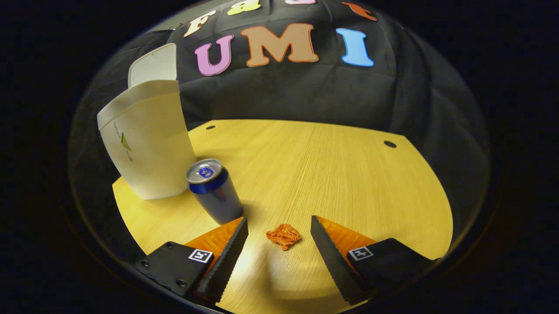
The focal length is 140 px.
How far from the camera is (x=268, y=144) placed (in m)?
0.464

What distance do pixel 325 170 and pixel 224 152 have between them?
1.009 ft

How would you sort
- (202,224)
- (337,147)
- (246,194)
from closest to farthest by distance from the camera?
(202,224), (246,194), (337,147)

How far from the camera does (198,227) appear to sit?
21.4 centimetres

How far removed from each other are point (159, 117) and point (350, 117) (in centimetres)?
78.7

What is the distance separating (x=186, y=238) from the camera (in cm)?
19.0

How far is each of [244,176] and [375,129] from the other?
74.5cm

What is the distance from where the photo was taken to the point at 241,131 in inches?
23.65

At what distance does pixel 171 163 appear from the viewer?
10.24 inches

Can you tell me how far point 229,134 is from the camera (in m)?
0.571

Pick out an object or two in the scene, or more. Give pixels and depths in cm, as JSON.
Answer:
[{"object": "crumpled paper", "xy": [283, 236], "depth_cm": 18.6}, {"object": "pop can", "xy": [213, 190], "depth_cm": 16.6}, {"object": "table", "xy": [332, 165], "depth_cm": 33.2}]

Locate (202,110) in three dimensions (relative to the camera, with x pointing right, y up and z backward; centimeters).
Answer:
(-47.8, 45.3, -78.9)

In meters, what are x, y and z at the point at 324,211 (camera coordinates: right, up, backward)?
(0.084, -0.076, -0.224)

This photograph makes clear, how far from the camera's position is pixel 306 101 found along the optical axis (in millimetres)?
646

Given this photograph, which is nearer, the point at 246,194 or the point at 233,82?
the point at 246,194

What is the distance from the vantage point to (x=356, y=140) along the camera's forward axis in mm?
464

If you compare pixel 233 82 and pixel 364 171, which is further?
pixel 233 82

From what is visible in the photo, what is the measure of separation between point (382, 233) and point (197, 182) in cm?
29.5
